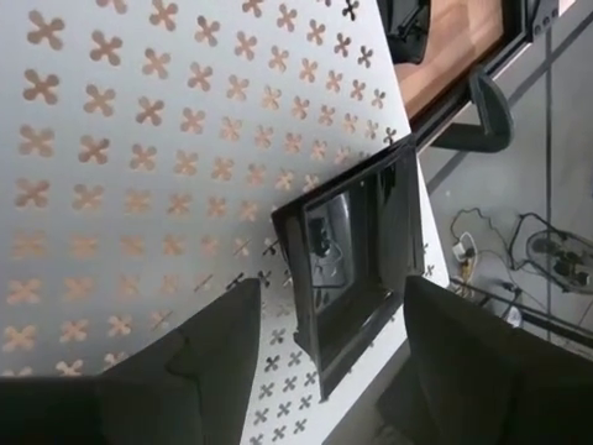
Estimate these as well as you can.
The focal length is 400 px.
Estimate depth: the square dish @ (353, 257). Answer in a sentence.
The square dish @ (353, 257) is at a depth of 14.1 centimetres.
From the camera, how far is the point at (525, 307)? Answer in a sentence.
Seen from the camera, the point at (525, 307) lies at a depth of 290.9 centimetres.
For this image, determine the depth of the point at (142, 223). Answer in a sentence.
The estimated depth of the point at (142, 223) from the camera is 10.4 centimetres.
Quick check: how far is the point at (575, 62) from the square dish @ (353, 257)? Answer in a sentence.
The distance separating the point at (575, 62) and the square dish @ (353, 257) is roughly 318.0 centimetres.
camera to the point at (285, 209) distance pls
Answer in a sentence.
In camera coordinates, the point at (285, 209) has a depth of 12.5 centimetres.
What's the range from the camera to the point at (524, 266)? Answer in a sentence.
The z-distance from the camera to the point at (524, 266) is 291.7 centimetres.
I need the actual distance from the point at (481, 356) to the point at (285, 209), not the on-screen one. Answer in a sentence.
The vector from the point at (481, 356) to the point at (285, 209) has a length of 7.1 centimetres.
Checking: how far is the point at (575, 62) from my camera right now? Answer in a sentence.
The depth at the point at (575, 62) is 256.5 centimetres.
